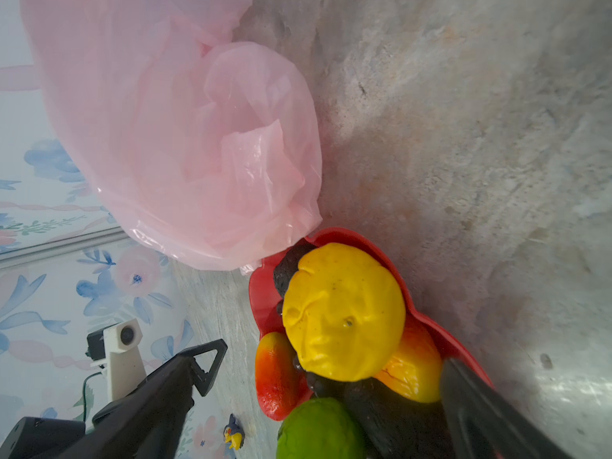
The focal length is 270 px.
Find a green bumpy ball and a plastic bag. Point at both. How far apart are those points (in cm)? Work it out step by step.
Green bumpy ball: at (319, 431), depth ≈ 19.1 cm
Plastic bag: at (182, 112), depth ≈ 19.6 cm
Difference across the image ≈ 23.9 cm
Depth difference = 19.6 - 19.1 = 0.5 cm
Distance = √(difference across the image² + depth difference²) = √(23.9² + 0.5²) = 23.9 cm
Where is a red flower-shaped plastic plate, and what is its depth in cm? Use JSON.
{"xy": [264, 295], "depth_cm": 30.0}
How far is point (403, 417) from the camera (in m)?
0.179
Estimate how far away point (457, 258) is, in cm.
17.4
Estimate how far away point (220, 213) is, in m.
0.164
